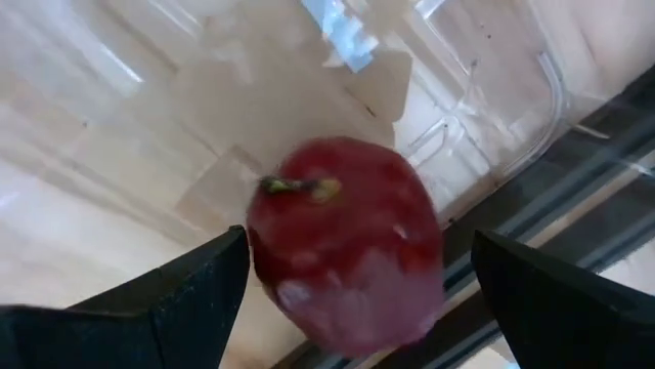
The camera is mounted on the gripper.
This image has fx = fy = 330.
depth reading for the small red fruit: 9.8 cm
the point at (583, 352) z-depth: 6.6 cm
